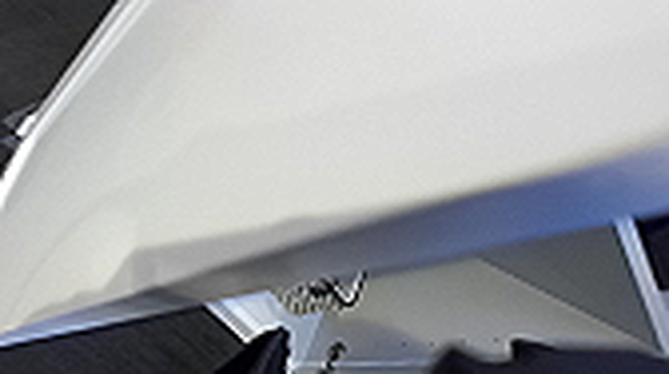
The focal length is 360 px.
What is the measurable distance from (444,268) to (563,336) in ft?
1.023

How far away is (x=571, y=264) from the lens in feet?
2.229

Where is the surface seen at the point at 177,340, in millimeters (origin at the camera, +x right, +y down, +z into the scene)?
(-324, 306, 757)

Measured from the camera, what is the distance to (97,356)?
0.636 meters

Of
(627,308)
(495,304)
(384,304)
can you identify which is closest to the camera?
(627,308)

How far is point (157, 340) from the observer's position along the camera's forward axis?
725mm

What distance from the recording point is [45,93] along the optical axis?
0.689 m

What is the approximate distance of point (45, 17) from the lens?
2.385 feet

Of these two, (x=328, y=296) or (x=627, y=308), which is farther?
(x=328, y=296)

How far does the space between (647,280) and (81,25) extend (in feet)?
3.592

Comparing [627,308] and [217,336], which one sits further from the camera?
[217,336]

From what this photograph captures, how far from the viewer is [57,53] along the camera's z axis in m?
0.724

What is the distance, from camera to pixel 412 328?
0.788 metres

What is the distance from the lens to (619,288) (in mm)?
591

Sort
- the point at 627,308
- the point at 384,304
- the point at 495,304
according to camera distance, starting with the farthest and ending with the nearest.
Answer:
the point at 384,304
the point at 495,304
the point at 627,308

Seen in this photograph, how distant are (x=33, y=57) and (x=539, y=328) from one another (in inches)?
41.83

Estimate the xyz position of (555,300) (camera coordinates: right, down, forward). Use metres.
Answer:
(0.407, 0.188, 0.642)

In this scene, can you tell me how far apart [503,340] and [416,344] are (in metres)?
0.180

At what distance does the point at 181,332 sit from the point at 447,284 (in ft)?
1.976

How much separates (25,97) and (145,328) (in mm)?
492

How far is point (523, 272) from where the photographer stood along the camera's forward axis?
72.8 centimetres

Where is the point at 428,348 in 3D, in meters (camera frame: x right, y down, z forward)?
(0.198, 0.306, 0.720)
